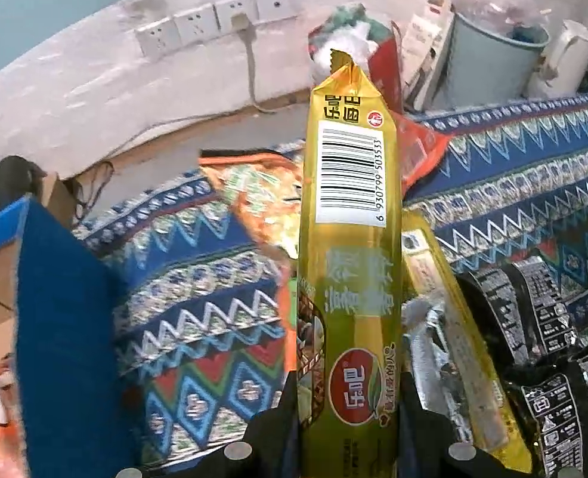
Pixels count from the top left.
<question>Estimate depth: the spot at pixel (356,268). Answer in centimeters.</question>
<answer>About 9.8 cm</answer>
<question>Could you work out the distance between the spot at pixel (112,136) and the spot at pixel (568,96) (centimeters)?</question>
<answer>About 92.7 cm</answer>
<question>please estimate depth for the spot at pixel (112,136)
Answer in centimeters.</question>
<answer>About 82.1 cm</answer>
